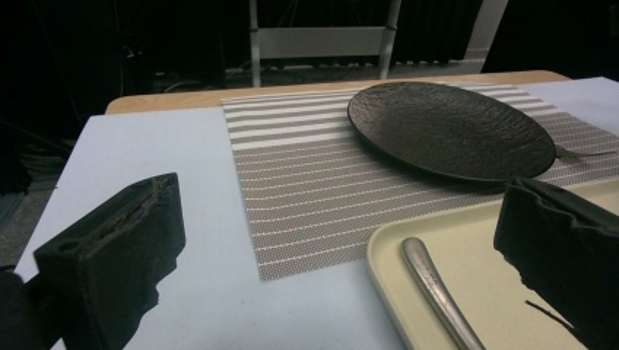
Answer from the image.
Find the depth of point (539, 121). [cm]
40.0cm
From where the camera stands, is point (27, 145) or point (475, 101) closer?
point (475, 101)
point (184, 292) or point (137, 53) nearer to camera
point (184, 292)
